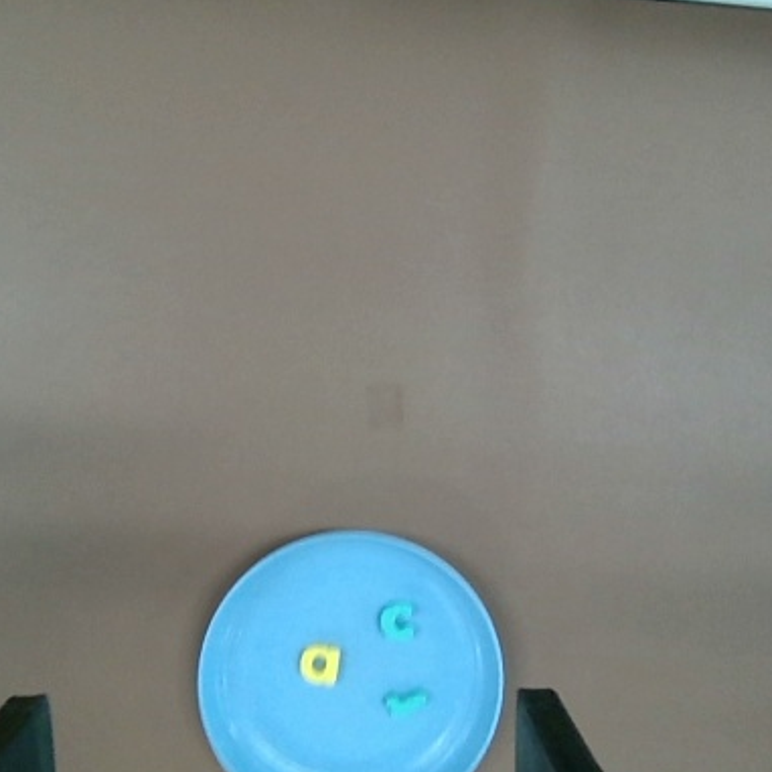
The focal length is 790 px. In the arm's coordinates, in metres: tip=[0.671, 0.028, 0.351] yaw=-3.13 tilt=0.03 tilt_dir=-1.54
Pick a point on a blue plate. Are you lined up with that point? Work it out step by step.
Blue plate: pixel (353, 663)
Where the gripper would land: (324, 478)
Error right in the image ~ 0.017 m
Error up in the image ~ -0.125 m
Image right, in the arm's axes = (cos(yaw), sin(yaw)) = (cos(-3.13), sin(-3.13)) = (-1.000, -0.012)
Image up, in the arm's axes = (-sin(yaw), cos(yaw)) = (0.012, -1.000)
Move = error right * image right + error up * image up = 0.017 * (-1.000, -0.012) + (-0.125) * (0.012, -1.000) = (-0.019, 0.125) m
New position = tip + move = (0.671, 0.028) + (-0.019, 0.125) = (0.652, 0.153) m
Length of the move = sqrt((-0.019)**2 + 0.125**2) = 0.126 m
Lined up (within 0.02 m)? 0.126 >= 0.02, so no
